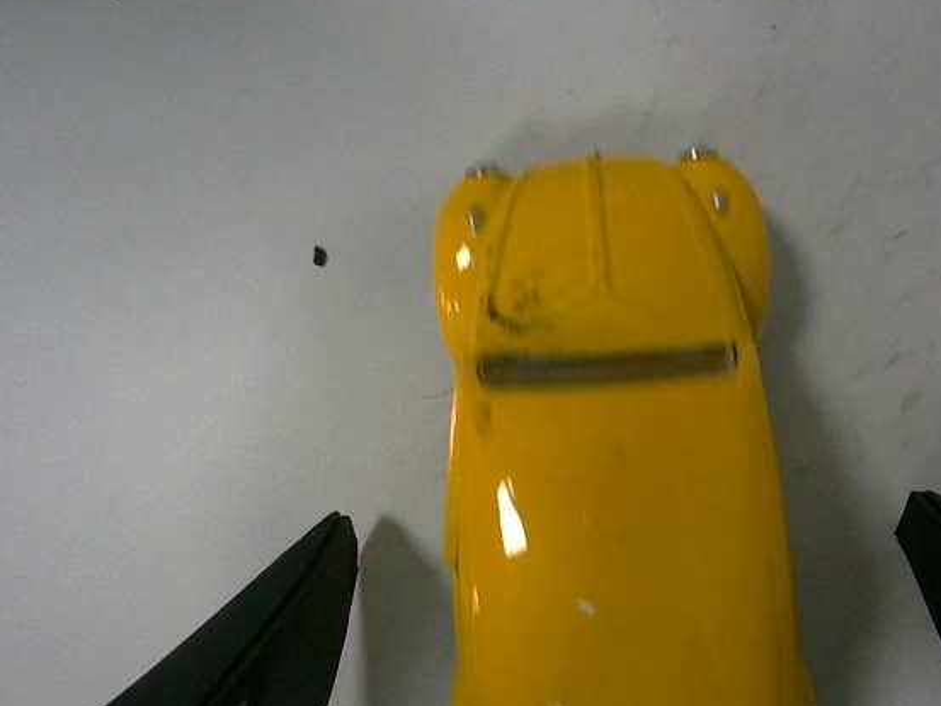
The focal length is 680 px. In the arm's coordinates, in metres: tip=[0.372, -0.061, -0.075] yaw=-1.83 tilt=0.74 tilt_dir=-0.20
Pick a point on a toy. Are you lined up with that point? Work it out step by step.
Toy: at (613, 446)
Spot straight below the gripper: (598, 520)
Gap right in the image ≈ 0.002 m
Gap up in the image ≈ 0.009 m
Image right, in the arm's axes = (cos(yaw), sin(yaw)) = (cos(-1.83), sin(-1.83)) = (-0.256, -0.967)
Image up, in the arm's axes = (-sin(yaw), cos(yaw)) = (0.967, -0.256)
Move = gap right × image right + gap up × image up = 0.002 × (-0.256, -0.967) + 0.009 × (0.967, -0.256) = (0.008, -0.004) m
New position = tip + move = (0.372, -0.061) + (0.008, -0.004) = (0.380, -0.065) m
Length of the move = √(0.008² + (-0.004)²) = 0.009 m
Lined up (within 0.02 m)? 0.009 < 0.02, so yes
